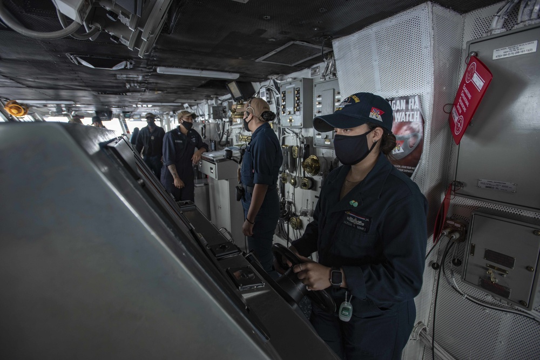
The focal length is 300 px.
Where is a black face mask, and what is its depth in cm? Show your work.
Location: (352, 148)
Edge pixels: (335, 151), (375, 143)
Apparent size = √((375 - 335)² + (151 - 143)²) = 41 px
Actual size ≈ 13.7 cm
Depth = focal length · actual size / apparent size = 300 · 13.7 / 41 = 100.2 cm
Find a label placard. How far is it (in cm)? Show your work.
Location: (515, 50)
Edge pixels: (493, 55), (537, 45)
Apparent size = √((537 - 493)² + (55 - 45)²) = 45 px
Actual size ≈ 16.1 cm
Depth = focal length · actual size / apparent size = 300 · 16.1 / 45 = 107.3 cm
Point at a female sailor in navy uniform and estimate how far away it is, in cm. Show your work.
Location: (261, 180)
Edge pixels: (257, 97), (270, 274)
Apparent size = √((270 - 257)² + (274 - 97)²) = 177 px
Actual size ≈ 101.0 cm
Depth = focal length · actual size / apparent size = 300 · 101.0 / 177 = 171.2 cm
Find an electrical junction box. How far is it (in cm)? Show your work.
Location: (325, 108)
Edge pixels: (322, 147), (328, 80)
Apparent size = √((328 - 322)² + (147 - 80)²) = 67 px
Actual size ≈ 45.4 cm
Depth = focal length · actual size / apparent size = 300 · 45.4 / 67 = 203.3 cm
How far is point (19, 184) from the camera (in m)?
0.409
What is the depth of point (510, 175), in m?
1.118
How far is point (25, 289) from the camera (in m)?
0.416
